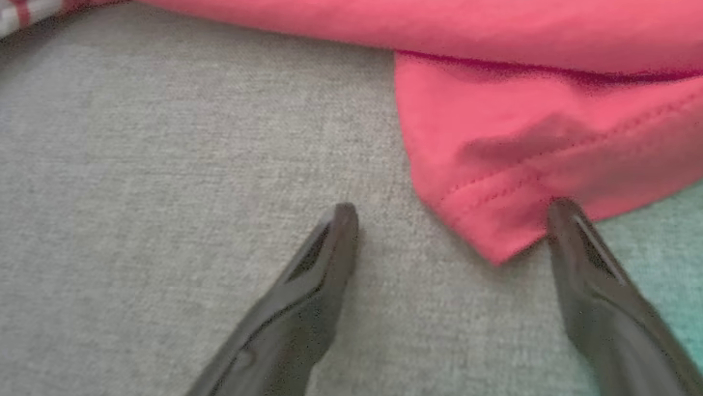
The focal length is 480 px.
garment visible:
YES.
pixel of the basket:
Can't see any basket.
